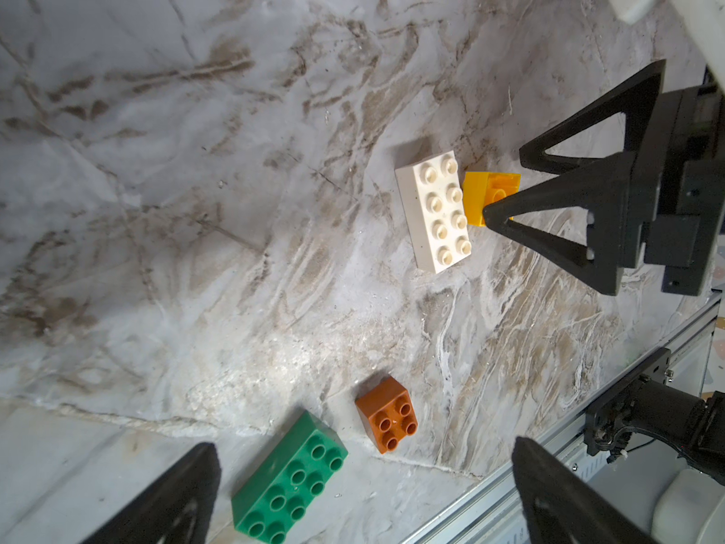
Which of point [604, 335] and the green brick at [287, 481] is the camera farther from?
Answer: point [604, 335]
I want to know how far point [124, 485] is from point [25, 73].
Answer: About 6.7 inches.
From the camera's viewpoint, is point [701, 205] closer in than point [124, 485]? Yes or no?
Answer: yes
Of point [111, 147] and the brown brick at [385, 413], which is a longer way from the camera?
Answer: I think the brown brick at [385, 413].
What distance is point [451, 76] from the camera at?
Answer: Approximately 7.9 inches.
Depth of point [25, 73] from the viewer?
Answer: About 4.5 inches.
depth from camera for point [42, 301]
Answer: I'd estimate 5.0 inches.
